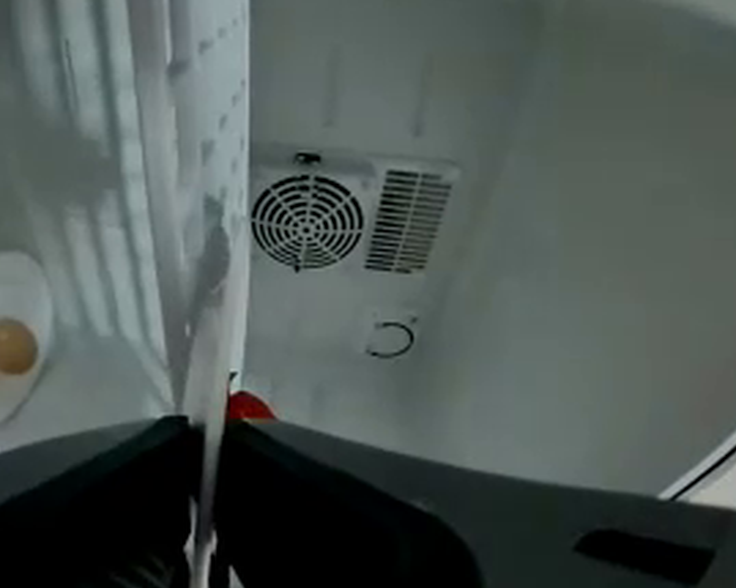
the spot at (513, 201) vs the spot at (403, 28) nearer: The spot at (403, 28)
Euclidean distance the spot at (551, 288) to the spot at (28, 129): 0.366m
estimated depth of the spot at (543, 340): 0.248m
